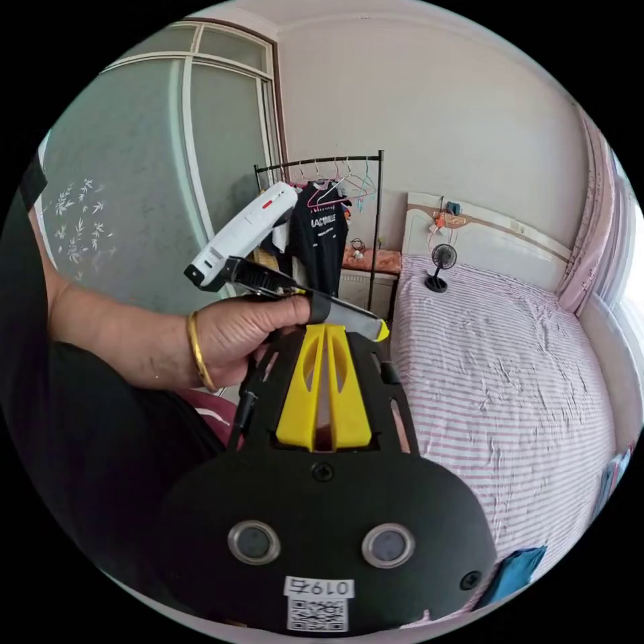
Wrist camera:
Find the real distance, not the image one, between the point at (287, 264) and the point at (475, 312). In cm, please. No need to be exact. Spell it out.
Answer:
one hundred seventeen centimetres
I'm trying to tell which is farther from the camera, the point at (359, 249) or the point at (287, 264).
Answer:
the point at (359, 249)
quick q: the point at (447, 317) under 40 centimetres from the cam? (yes/no)
Answer:
no
The point at (409, 258) and the point at (479, 413): distance? In cm, please. No need to be exact. Spell it out.
Answer:
one hundred twenty-four centimetres
In terms of distance from the camera, does the point at (475, 312) exceed the point at (366, 257)? (yes/no)
Answer:
no
How much depth separates the point at (479, 413) from the point at (409, 258)? In cm, please. No need to be exact. Spell it out.
Answer:
eighty-six centimetres
how far is the point at (366, 257) from the point at (359, 249) in real life
In cm, please. No need to be exact. Spell it out.
Answer:
thirteen centimetres
